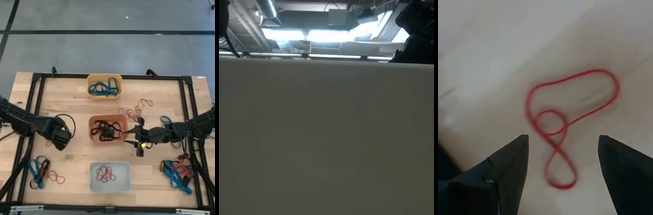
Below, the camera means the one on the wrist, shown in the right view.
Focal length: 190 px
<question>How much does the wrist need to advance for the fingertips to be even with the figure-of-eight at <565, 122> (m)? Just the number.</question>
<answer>0.042</answer>
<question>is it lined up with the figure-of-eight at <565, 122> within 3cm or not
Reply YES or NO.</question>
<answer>YES</answer>
